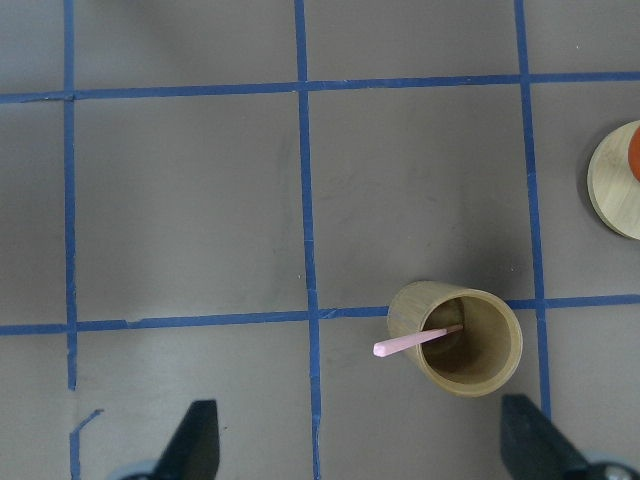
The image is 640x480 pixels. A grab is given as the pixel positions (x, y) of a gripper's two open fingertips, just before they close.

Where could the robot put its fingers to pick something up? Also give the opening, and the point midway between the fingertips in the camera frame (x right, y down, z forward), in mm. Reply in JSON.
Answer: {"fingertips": [[415, 375], [480, 280]], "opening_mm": 90, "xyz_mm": [96, 71, 362]}

